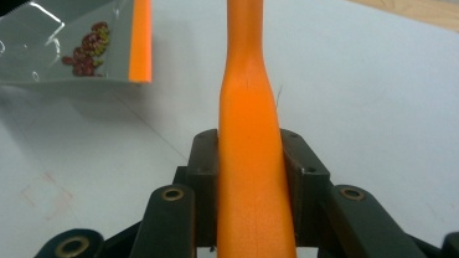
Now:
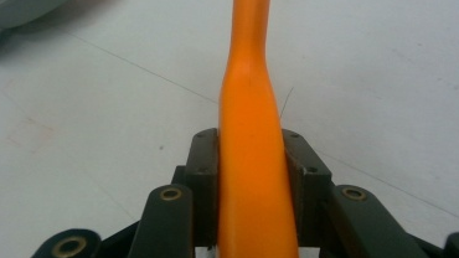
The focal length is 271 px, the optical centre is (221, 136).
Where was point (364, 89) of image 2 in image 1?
hidden
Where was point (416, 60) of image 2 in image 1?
[448, 221]
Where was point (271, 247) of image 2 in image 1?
moved
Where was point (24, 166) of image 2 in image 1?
[34, 234]
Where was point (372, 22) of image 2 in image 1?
[407, 166]
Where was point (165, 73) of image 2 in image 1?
hidden
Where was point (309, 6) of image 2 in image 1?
[348, 129]
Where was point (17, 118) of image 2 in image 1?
[35, 171]
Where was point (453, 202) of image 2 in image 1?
out of view
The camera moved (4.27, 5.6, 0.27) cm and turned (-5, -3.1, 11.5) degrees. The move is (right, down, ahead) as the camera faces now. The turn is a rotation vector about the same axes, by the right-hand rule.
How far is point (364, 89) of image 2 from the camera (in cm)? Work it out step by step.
In image 1: hidden, so can't triangulate
Depth ≈ 16.4 cm
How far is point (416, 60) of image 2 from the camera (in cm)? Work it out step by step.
In image 1: (448, 221)
Lens distortion: small
Corrected for the turn = (448, 221) rotated by (5, 3.1, -11.5) degrees = (481, 150)
Disparity in y = 150 - 60 = 90 px
Pixels from centre = 150 - 136 = 14 px
Depth = (focal length * move down - pixels from centre * move ahead) / disparity = (271 * 5.6 - 14 * 0.27) / 90 = (1517.6 - 3.78) / 90 = 1513.82 / 90 = 16.8 cm
